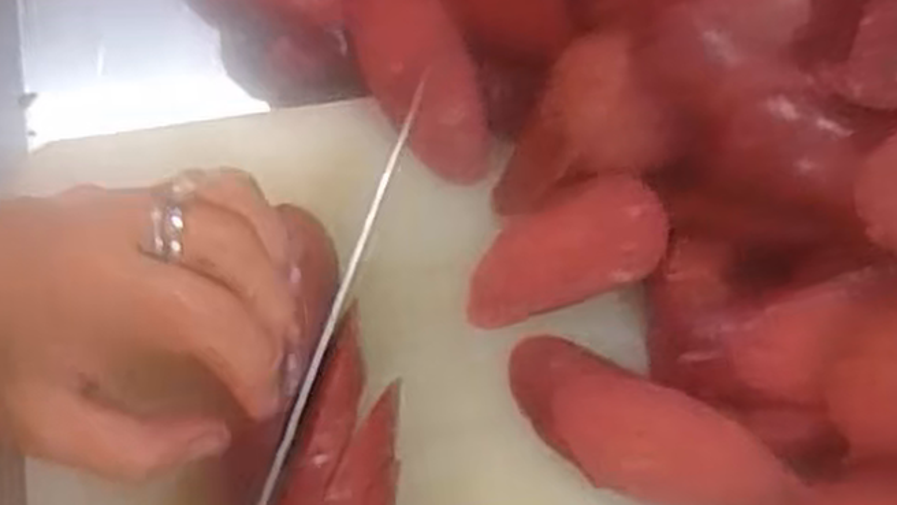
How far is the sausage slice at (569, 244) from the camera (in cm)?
37.0
